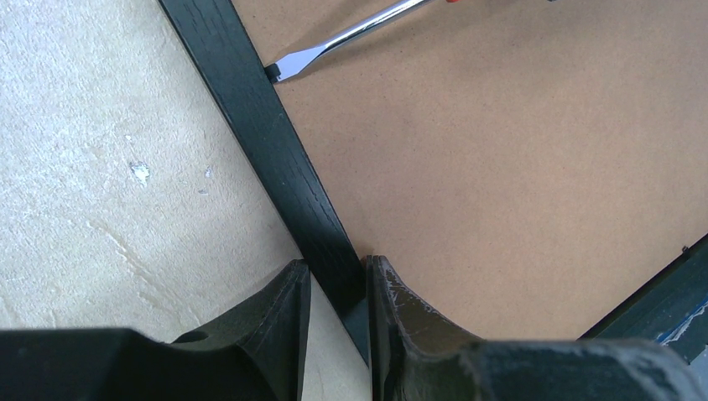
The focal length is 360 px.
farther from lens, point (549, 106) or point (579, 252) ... point (579, 252)
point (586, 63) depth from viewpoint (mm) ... 171
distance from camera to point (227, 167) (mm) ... 141
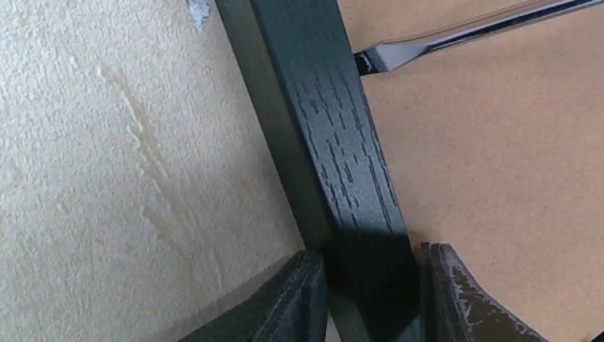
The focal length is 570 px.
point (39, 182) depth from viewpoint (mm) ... 130
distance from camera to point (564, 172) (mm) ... 172
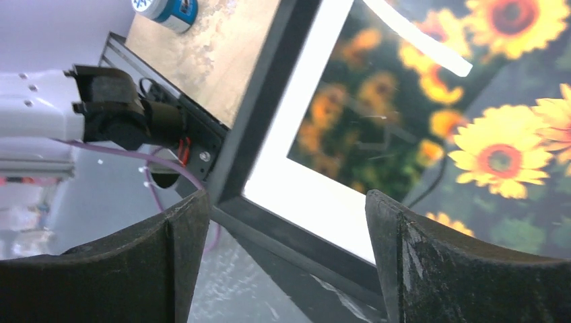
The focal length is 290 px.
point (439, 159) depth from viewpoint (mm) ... 202
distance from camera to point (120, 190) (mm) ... 535
